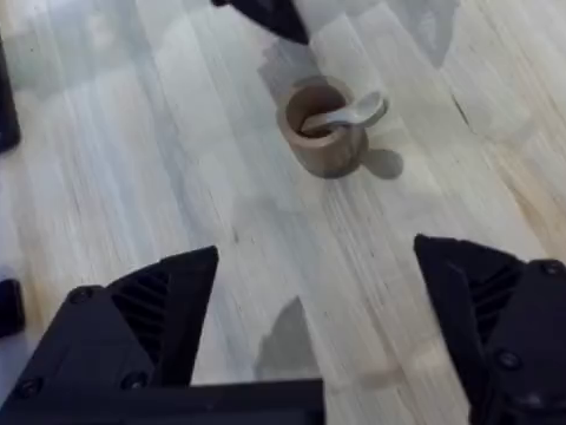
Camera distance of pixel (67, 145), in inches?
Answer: 16.6 in
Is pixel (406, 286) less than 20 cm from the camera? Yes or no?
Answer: no
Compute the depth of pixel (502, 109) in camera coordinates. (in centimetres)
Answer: 33.3 cm
